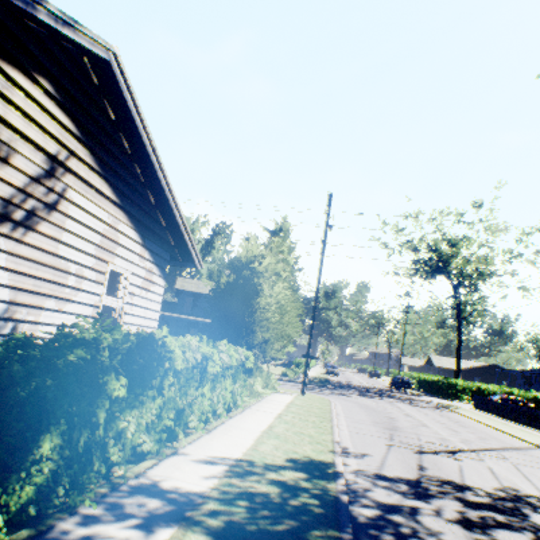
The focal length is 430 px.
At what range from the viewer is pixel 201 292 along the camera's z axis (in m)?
52.5

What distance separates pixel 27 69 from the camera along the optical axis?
19.6 ft

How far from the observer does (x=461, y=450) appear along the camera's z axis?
49.1ft

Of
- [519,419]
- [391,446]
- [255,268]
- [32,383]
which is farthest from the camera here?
[519,419]

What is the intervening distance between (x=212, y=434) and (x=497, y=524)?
5.97 meters

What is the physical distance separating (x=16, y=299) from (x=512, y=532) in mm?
8803

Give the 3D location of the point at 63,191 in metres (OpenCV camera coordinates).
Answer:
(-3.43, -1.27, 6.96)

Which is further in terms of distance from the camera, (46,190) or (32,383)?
(46,190)

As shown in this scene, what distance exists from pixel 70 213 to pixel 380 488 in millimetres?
7854

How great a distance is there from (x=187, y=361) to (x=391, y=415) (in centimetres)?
1667

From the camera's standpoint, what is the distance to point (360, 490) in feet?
26.5

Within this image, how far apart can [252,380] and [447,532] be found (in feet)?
41.1

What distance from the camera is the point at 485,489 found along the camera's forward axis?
993cm

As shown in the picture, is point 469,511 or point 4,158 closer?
point 4,158

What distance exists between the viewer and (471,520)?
750cm

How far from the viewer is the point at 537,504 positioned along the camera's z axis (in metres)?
9.45

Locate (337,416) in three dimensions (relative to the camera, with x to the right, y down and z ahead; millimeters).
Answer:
(2806, 6370, 18376)

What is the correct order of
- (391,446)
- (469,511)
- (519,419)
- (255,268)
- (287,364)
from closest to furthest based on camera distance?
(469,511) → (391,446) → (255,268) → (519,419) → (287,364)

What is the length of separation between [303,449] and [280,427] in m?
2.49

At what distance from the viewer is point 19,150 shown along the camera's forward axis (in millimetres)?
5911

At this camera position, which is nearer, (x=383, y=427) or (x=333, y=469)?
(x=333, y=469)

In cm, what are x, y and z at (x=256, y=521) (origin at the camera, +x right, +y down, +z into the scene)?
(-19, 333, 540)

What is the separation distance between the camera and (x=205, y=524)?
502cm
